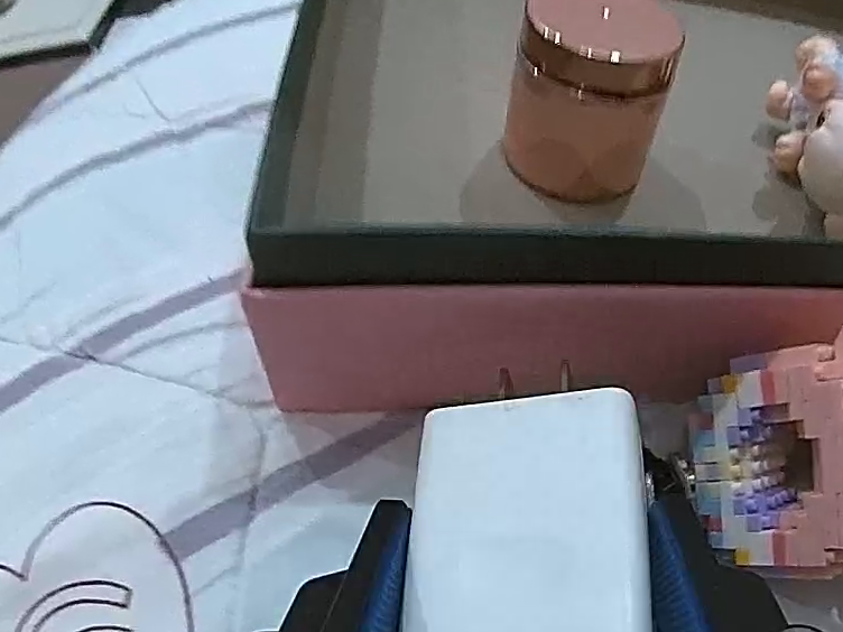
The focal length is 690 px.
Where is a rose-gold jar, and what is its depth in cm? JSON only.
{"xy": [600, 49], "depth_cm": 16.7}
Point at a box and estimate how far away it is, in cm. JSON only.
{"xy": [407, 272], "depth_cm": 12.7}
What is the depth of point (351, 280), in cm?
12.7
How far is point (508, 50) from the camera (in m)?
0.252
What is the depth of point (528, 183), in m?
0.208
